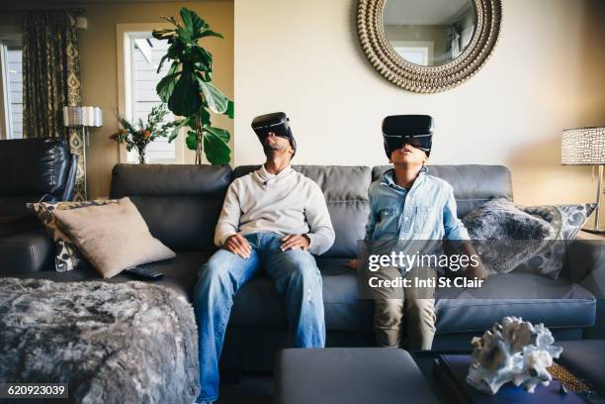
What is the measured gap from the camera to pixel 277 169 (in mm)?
1852

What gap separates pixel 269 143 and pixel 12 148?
1491 mm

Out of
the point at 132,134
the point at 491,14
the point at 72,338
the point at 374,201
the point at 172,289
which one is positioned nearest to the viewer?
the point at 72,338

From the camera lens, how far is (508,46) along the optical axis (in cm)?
226

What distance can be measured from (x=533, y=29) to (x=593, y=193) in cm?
107

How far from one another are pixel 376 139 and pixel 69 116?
3382 mm

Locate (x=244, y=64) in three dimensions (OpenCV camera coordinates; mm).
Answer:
(-351, -830, 2293)

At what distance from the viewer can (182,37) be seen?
7.41 feet

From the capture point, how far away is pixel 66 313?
1.02 metres

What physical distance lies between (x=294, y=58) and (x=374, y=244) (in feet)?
4.33

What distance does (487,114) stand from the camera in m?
2.31

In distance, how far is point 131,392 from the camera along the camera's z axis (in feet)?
2.71

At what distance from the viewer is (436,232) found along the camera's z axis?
1490mm

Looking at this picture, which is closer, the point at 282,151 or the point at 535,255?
the point at 535,255

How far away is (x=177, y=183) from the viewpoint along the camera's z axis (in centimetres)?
200

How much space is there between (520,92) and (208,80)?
6.38ft

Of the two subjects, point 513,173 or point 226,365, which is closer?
point 226,365

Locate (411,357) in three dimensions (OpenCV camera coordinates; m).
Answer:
(0.27, 0.38, 0.92)

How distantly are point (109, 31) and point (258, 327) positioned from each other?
4283 millimetres

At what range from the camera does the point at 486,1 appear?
2193mm

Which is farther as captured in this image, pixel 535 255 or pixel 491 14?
pixel 491 14

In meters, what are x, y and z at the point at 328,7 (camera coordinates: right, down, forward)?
(0.16, -1.16, 2.25)

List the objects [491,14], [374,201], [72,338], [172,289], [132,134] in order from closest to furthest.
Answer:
[72,338], [172,289], [374,201], [491,14], [132,134]
